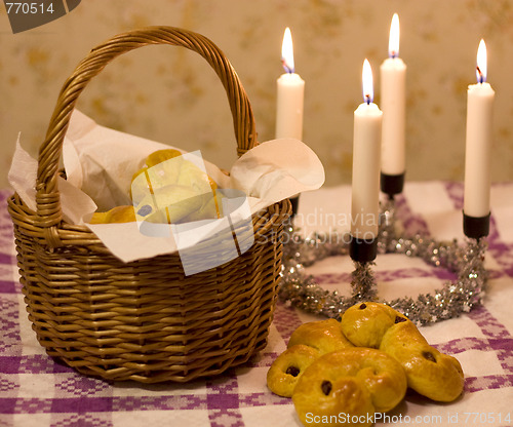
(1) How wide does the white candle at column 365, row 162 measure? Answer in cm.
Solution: 1.9 centimeters
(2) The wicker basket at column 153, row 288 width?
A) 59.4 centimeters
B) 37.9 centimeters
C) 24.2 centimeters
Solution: C)
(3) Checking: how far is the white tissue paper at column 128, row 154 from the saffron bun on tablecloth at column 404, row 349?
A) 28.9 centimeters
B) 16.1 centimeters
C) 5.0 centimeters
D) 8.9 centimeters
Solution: A)
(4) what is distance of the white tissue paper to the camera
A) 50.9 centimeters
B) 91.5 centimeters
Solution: B)
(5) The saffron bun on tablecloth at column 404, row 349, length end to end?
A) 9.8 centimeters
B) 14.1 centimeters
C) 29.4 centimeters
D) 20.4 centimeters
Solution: A)
